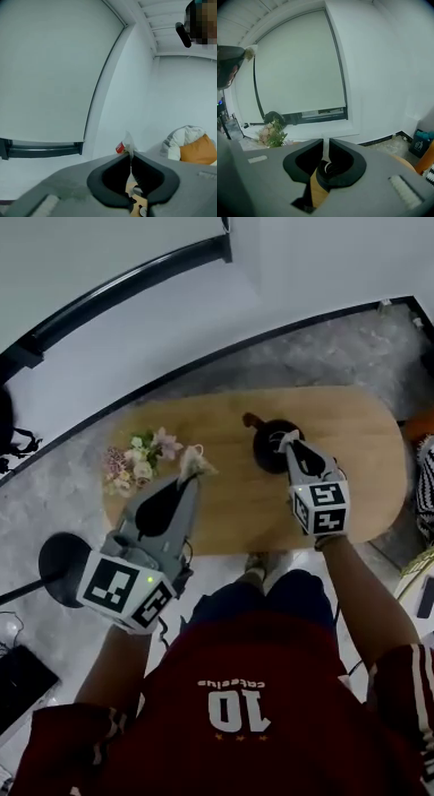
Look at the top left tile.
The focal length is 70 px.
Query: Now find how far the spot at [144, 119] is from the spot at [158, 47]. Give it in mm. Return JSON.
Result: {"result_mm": 1804}
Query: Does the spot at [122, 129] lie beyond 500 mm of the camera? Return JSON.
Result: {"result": true}
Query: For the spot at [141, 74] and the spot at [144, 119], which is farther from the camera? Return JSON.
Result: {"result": "spot at [144, 119]"}
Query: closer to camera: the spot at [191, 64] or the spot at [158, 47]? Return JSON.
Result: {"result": "spot at [191, 64]"}
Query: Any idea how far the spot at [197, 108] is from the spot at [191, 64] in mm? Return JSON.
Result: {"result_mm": 1024}
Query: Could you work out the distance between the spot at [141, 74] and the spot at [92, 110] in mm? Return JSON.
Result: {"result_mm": 1034}
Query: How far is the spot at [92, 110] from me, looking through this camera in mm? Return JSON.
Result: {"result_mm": 911}
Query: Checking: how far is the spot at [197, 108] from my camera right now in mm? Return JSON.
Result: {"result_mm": 749}
